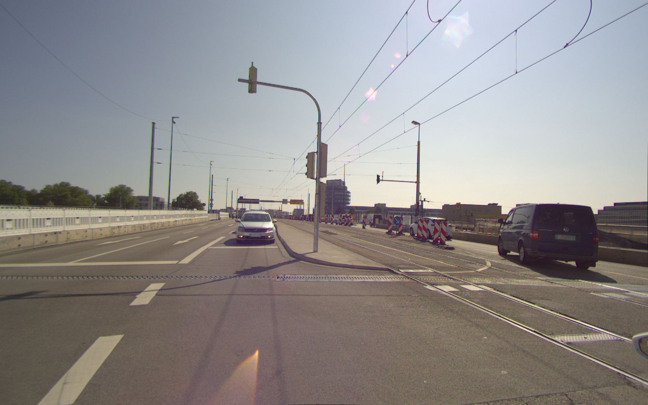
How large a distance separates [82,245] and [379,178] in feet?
95.4

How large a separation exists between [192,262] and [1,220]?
25.2 ft

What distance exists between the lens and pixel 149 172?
33055 mm

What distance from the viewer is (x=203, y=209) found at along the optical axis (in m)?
46.5

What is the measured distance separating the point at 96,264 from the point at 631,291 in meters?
12.2

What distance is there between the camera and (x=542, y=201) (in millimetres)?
9987

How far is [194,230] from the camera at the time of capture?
2265 cm

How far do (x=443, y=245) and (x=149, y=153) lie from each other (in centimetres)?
2991

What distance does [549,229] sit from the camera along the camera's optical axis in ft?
32.0

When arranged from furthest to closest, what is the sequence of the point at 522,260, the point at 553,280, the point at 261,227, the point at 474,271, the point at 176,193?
the point at 176,193 → the point at 261,227 → the point at 522,260 → the point at 474,271 → the point at 553,280

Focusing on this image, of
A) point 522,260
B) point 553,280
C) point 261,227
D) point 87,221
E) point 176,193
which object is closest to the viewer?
point 553,280

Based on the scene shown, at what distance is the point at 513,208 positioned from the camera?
12100mm

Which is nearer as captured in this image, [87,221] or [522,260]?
[522,260]

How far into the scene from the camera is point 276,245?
1357 cm

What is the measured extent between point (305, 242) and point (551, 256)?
8.58 metres

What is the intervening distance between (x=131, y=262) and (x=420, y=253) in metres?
9.05

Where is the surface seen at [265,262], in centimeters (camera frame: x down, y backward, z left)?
(153, -917, 169)

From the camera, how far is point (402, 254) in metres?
11.1

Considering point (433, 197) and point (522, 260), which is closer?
point (522, 260)

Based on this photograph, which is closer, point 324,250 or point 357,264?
point 357,264

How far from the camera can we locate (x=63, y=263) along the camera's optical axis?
889cm

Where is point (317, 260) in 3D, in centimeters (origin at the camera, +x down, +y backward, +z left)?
(154, -962, 25)

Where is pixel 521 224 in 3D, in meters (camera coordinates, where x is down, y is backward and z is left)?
(0.61, -10.69, -6.26)
